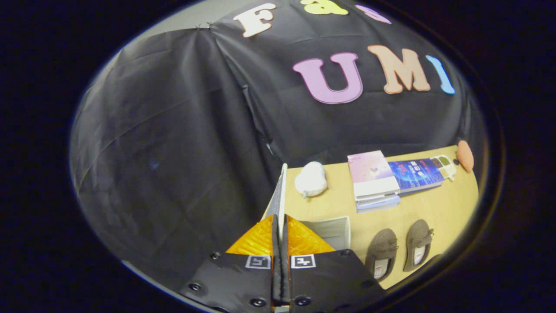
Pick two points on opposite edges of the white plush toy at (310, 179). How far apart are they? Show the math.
Actual size ≈ 13.4 cm
Edges: (294, 183), (325, 176)
Apparent size = √((325 − 294)² + (183 − 176)²) = 32 px
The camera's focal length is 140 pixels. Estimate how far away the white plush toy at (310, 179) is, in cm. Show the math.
Distance from the camera = focal length × actual size ÷ apparent size = 140 × 13.4 ÷ 32 = 58.6 cm
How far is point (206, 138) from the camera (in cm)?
51.0
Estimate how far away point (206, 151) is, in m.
0.516
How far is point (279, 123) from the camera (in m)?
0.823
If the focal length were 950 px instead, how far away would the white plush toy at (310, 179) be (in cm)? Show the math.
Distance from the camera = focal length × actual size ÷ apparent size = 950 × 13.4 ÷ 32 = 397.8 cm
